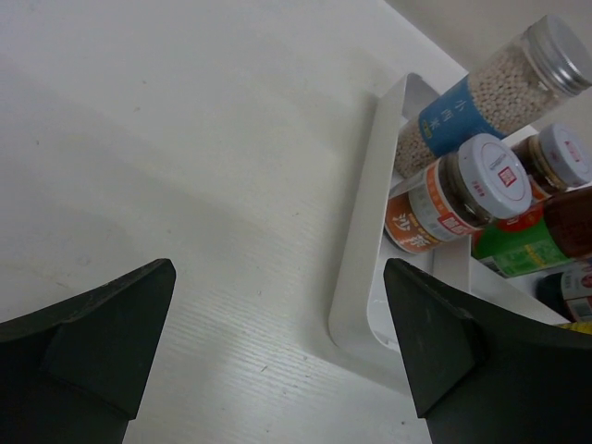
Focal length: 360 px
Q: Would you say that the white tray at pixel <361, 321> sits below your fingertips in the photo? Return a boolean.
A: True.
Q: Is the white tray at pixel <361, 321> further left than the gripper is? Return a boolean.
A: false
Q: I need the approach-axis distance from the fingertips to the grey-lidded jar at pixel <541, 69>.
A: 14.5 centimetres from the fingertips.
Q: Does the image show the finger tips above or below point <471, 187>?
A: The finger tips appear below point <471, 187> in the image.
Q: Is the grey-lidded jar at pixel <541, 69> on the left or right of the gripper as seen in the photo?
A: Right, judging by the image.
